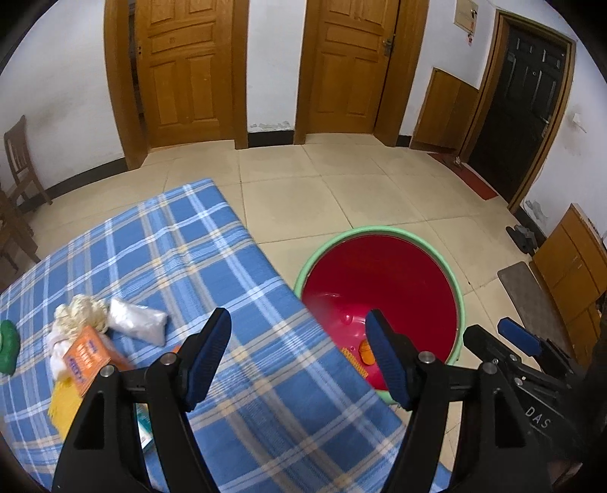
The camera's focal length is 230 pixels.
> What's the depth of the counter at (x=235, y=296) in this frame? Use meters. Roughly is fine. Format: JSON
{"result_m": 0.23}
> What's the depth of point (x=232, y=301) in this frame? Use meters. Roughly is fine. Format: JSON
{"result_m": 0.23}
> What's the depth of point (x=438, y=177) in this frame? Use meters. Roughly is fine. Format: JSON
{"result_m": 1.64}
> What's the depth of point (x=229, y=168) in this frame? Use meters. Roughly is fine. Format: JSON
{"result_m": 1.42}
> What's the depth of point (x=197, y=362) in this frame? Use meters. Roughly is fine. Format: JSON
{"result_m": 0.07}
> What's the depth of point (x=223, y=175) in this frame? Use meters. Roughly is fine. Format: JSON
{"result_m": 1.36}
